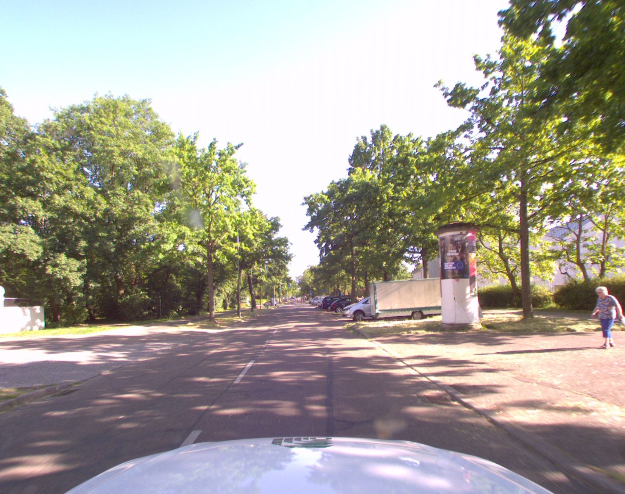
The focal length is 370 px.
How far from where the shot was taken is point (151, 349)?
1319cm

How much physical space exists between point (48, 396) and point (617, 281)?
24531 mm

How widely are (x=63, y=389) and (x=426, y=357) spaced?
8.37m

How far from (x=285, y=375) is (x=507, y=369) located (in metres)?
4.55

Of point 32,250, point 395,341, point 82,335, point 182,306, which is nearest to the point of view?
point 395,341

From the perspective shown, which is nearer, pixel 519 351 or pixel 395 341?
pixel 519 351

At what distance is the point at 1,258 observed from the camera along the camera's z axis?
25500 millimetres

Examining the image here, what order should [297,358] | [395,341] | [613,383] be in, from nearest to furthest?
[613,383]
[297,358]
[395,341]

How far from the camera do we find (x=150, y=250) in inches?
919

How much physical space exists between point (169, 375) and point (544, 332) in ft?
40.3

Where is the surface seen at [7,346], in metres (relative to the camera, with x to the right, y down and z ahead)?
(-12.19, 3.89, 13.70)

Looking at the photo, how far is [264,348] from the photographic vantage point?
1144cm

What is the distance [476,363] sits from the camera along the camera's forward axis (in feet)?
26.4

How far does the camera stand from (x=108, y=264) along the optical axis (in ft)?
89.2

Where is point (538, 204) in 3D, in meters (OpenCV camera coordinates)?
(11.09, -1.98, 19.11)

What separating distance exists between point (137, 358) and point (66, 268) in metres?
14.7

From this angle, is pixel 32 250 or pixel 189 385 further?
pixel 32 250

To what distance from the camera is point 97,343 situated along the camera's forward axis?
14753 mm

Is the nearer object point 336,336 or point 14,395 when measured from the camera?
point 14,395

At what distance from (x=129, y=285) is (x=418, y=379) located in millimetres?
34918

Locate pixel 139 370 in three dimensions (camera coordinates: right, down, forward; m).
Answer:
(-4.44, 3.10, 8.87)

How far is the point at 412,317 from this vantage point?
19.9 meters

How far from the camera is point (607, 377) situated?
6.37 metres
